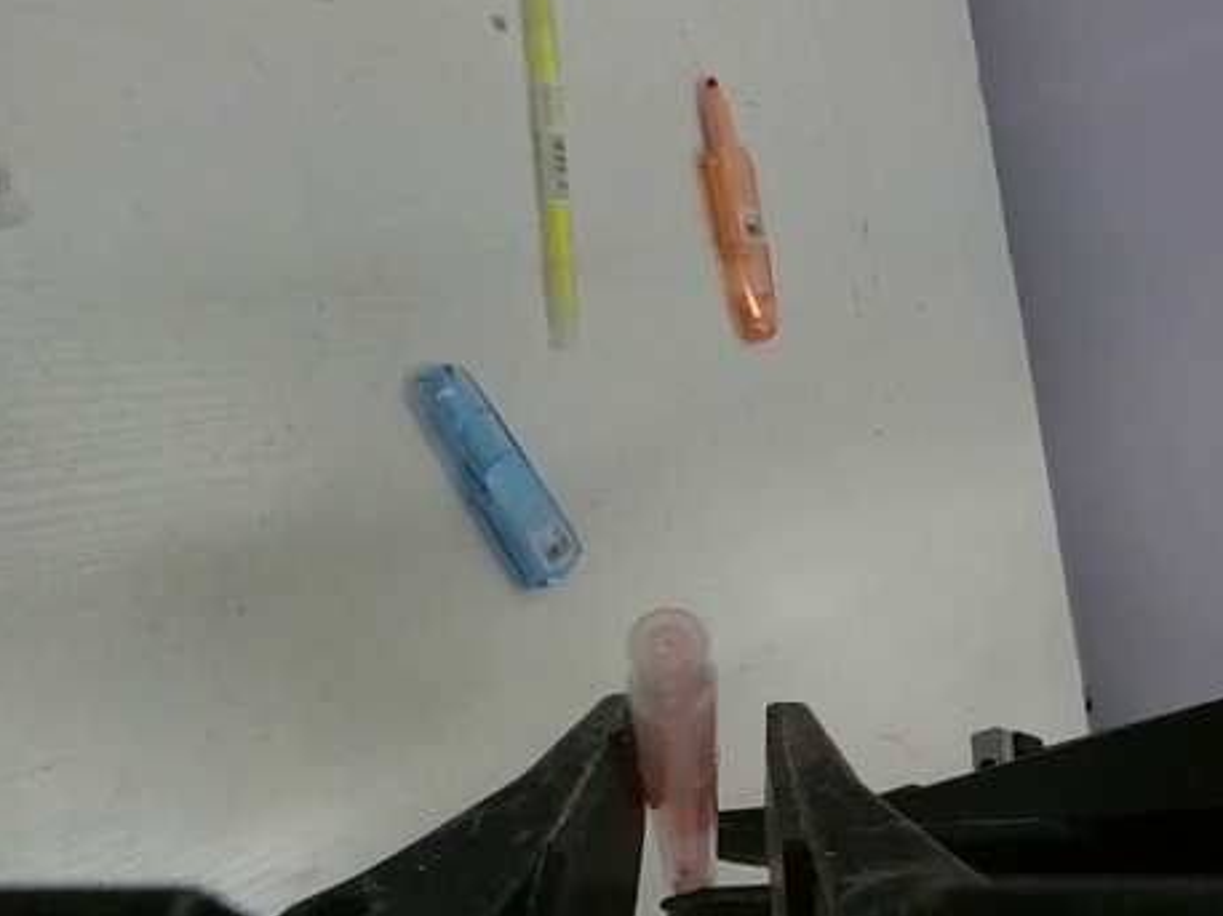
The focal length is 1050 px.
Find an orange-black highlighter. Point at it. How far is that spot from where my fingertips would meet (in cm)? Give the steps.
Where the fingertips would meet: at (703, 723), depth ≈ 14.9 cm
Orange-black highlighter: at (727, 169), depth ≈ 46.2 cm
Ahead = object depth − fingertip depth = 46.2 − 14.9 = 31.3 cm
Right of the fingertips ≈ -0.1 cm
Down from the fingertips ≈ -20.9 cm
Straight-line distance = √(ahead² + right² + down²) = √(31.3² + (-0.1)² + (-20.9)²) = 37.6 cm
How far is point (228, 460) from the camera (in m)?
0.31
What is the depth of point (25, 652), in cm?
26.8
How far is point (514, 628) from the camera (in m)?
0.38
